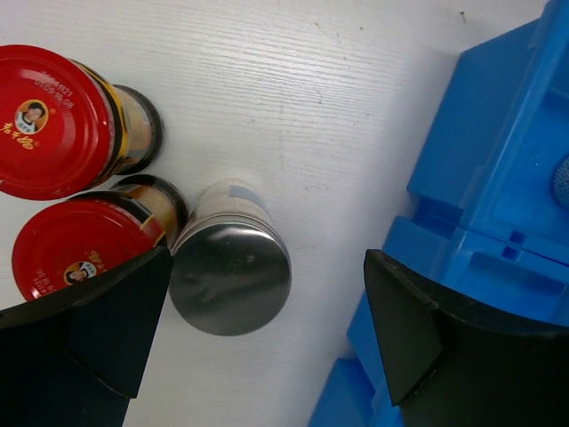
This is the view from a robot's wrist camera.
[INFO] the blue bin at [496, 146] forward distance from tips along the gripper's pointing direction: 0.082 m
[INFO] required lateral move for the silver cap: left
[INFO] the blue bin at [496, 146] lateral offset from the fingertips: 0.135 m right
